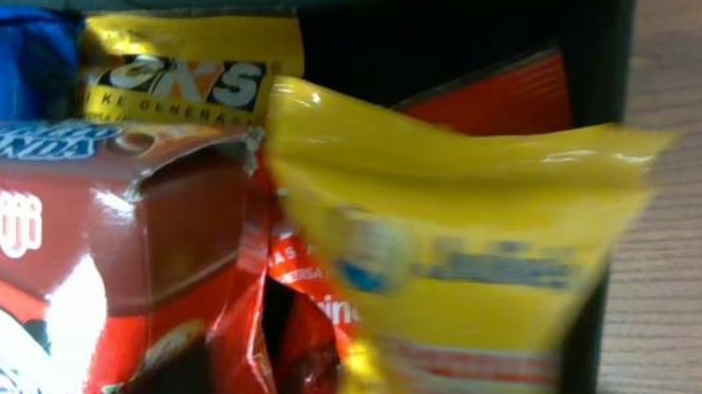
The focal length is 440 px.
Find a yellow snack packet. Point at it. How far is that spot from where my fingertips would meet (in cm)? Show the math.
Where the fingertips would meet: at (348, 362), depth: about 9.5 cm
Yellow snack packet: at (181, 69), depth: about 13.8 cm
Ahead = object depth - fingertip depth = 13.8 - 9.5 = 4.3 cm
Right of the fingertips: about -5.3 cm
Down from the fingertips: about -7.8 cm
Straight-line distance = sqrt(ahead^2 + right^2 + down^2) = sqrt(4.3^2 + (-5.3)^2 + (-7.8)^2) = 10.4 cm
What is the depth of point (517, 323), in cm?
7.2
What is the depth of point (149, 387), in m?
0.075
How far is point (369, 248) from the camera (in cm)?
7.8
